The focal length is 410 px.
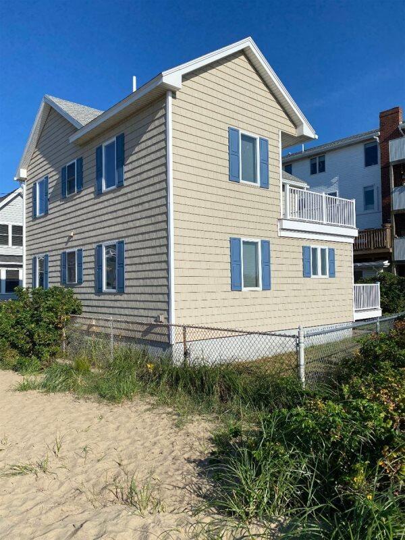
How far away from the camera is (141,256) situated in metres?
11.4

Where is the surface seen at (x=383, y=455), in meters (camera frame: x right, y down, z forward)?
(1.48, 1.52, 3.39)

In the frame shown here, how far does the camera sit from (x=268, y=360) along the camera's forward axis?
30.3ft

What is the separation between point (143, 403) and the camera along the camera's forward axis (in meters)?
6.84

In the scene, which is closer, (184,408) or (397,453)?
(397,453)

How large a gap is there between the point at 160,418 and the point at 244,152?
8.83m

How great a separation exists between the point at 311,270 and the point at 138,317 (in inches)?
255

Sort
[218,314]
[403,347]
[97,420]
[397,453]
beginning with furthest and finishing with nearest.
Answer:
[218,314]
[403,347]
[97,420]
[397,453]

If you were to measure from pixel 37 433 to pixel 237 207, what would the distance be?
8254 millimetres

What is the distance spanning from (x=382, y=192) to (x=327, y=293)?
13572 mm

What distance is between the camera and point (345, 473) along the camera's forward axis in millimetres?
3361

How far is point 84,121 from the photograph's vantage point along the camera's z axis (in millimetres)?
14508

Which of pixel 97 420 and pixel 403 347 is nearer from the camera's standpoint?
pixel 97 420

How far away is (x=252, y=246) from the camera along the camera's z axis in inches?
491

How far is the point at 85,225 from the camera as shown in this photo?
45.8 feet

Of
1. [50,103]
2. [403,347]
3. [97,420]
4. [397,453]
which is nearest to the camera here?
[397,453]

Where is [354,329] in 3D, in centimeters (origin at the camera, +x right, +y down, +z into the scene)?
(573, 226, 1564)

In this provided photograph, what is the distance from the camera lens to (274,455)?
376cm

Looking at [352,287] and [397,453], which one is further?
[352,287]

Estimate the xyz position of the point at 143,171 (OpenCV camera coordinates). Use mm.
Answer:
(-1620, -2712, 11336)

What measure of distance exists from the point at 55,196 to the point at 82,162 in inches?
92.8

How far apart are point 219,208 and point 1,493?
28.8ft

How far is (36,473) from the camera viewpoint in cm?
446
